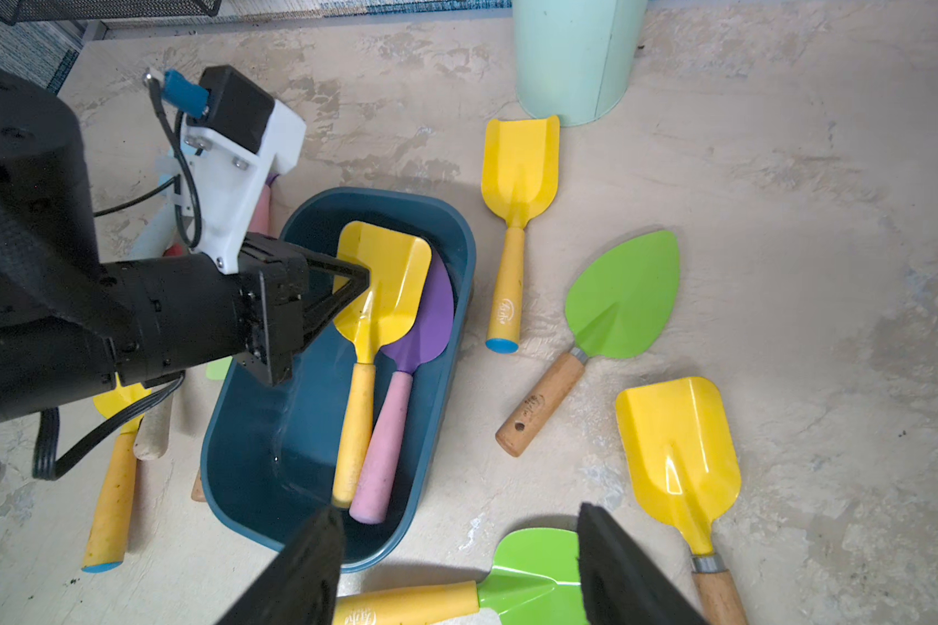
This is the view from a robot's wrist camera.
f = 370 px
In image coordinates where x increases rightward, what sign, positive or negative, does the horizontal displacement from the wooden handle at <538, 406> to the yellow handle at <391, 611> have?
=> negative
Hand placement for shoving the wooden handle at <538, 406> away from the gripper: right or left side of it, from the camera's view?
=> left
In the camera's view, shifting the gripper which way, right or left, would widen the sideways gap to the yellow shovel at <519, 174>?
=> left
